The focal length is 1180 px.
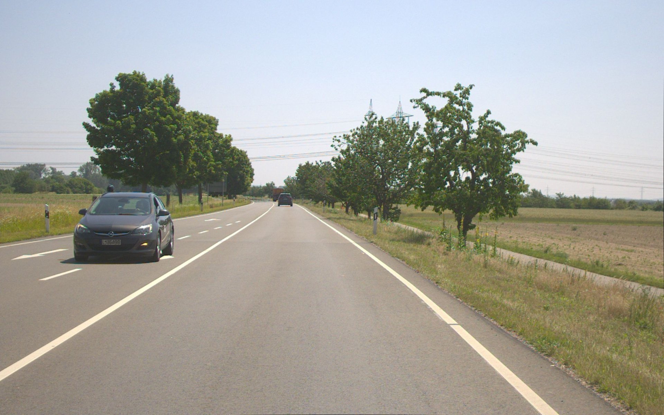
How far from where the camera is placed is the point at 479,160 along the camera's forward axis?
3929cm

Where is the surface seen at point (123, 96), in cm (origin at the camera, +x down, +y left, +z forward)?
(-702, 1357, 7818)

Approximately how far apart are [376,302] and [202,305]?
2484 mm

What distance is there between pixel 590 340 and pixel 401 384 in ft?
11.9

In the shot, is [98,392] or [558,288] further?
[558,288]

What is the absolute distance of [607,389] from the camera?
9310mm

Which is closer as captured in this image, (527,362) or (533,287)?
(527,362)

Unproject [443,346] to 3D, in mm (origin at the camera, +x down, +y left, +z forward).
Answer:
(1416, -1128, 11798)

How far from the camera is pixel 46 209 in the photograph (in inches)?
1952

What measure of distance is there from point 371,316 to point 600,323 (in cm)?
278

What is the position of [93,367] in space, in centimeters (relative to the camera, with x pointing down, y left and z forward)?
(141, 204, 1021)

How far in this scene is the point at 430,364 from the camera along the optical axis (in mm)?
10612

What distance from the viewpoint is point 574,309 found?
16.4 metres

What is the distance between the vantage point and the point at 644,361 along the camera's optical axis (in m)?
10.9

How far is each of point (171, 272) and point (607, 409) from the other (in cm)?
1434

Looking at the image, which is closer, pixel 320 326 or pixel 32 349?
pixel 32 349

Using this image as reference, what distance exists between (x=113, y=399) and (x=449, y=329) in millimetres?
5535

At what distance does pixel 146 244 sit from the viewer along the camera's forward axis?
25.7 m

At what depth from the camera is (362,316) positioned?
48.2 feet

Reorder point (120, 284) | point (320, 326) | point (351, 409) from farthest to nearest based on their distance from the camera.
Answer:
1. point (120, 284)
2. point (320, 326)
3. point (351, 409)

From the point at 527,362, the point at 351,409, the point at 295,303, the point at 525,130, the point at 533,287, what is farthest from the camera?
the point at 525,130

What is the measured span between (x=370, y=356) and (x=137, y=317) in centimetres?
420

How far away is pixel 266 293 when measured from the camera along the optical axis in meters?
17.9
